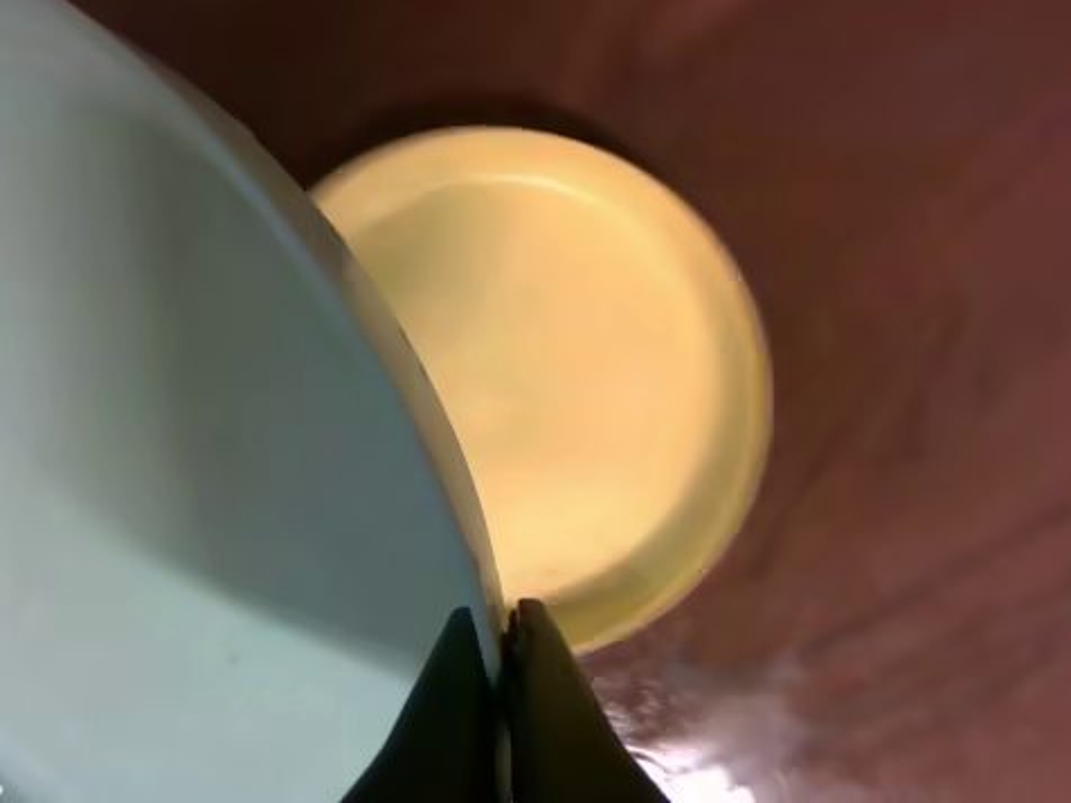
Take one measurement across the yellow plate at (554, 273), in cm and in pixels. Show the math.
Actual span ≈ 18.0 cm
Opposite edges: (475, 128), (693, 582)
Span in the image = √((693 − 475)² + (582 − 128)²) = 504 px
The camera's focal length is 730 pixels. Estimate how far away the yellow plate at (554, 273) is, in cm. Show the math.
Distance from the camera = focal length × actual span ÷ span in the image = 730 × 18.0 ÷ 504 = 26.1 cm
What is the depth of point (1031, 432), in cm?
27.8
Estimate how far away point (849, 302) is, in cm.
27.5
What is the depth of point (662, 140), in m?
0.272
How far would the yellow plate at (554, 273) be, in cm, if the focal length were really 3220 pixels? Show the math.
Distance from the camera = focal length × actual span ÷ span in the image = 3220 × 18.0 ÷ 504 = 115.0 cm
